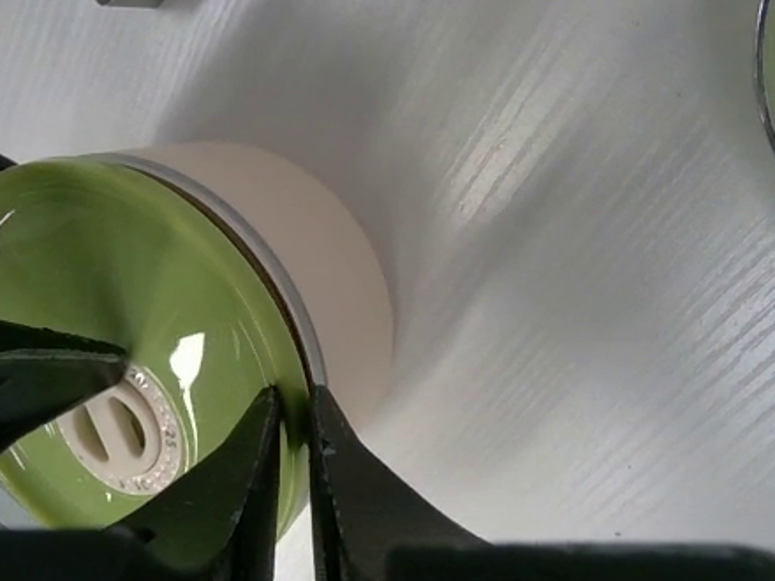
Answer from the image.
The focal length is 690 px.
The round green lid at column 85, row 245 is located 0.061 m from the end effector's fingertips.
